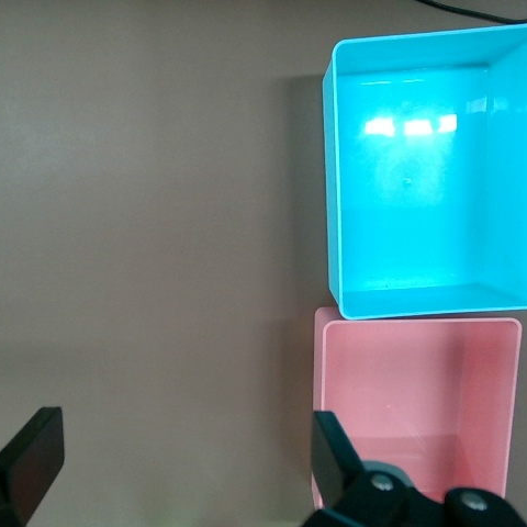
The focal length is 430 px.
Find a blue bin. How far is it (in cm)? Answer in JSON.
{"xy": [437, 118], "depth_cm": 56.9}
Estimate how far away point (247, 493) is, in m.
0.665
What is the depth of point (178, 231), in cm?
60.2
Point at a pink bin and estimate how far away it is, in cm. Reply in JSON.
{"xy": [417, 390], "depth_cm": 63.0}
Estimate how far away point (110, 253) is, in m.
0.610
